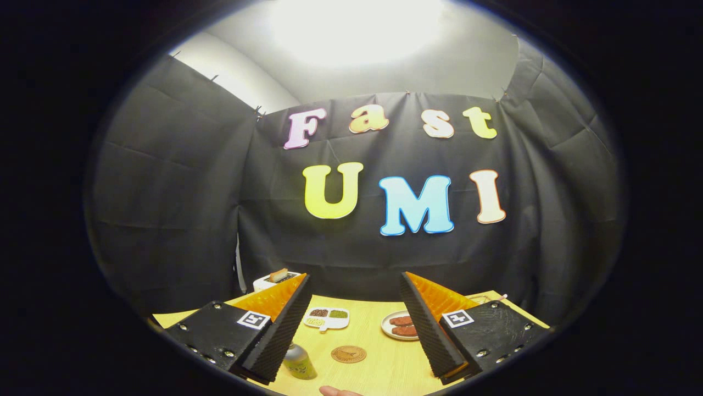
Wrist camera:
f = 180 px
Quick check: how far is the white toaster seen at (273, 279) from the plate seen at (400, 325)? No need to be exact. -> 47 cm
Less than 40 cm between the lens and pixel (252, 237)? -> no
nearer the camera? the plate seen at (400, 325) or the white toaster seen at (273, 279) -> the plate
